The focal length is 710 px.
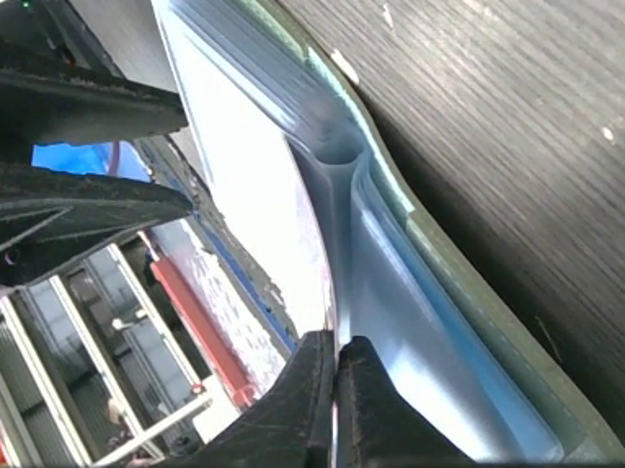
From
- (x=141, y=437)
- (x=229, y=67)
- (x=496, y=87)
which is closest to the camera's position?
(x=496, y=87)

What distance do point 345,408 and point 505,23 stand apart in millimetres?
57

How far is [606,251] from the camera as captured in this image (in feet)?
0.31

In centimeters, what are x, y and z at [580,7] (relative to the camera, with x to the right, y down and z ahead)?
(2.9, -2.4, 7.5)

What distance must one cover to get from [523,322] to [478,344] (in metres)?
0.01

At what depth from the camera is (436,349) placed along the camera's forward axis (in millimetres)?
126

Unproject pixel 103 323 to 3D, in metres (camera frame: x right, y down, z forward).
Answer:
(-1.235, 0.538, 4.248)

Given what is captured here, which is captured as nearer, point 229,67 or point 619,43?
point 619,43

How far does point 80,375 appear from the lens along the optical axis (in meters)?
4.06

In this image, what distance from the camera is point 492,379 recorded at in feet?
0.39

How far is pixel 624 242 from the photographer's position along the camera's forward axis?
89 millimetres

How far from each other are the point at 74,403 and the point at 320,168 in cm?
413.3

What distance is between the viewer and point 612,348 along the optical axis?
105 millimetres

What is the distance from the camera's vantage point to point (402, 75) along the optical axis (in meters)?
0.12

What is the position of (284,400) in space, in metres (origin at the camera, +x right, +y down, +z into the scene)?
(-0.004, 0.024, 0.102)

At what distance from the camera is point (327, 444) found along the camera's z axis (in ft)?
0.29

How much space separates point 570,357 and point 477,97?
4.9 centimetres

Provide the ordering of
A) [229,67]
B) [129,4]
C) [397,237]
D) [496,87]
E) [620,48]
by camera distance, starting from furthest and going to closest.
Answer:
[129,4], [229,67], [397,237], [496,87], [620,48]

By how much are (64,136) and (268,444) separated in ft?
0.65

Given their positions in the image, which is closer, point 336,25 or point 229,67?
point 336,25

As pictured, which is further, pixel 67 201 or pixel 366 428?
pixel 67 201

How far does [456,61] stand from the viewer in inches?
4.02

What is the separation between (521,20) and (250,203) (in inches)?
4.64
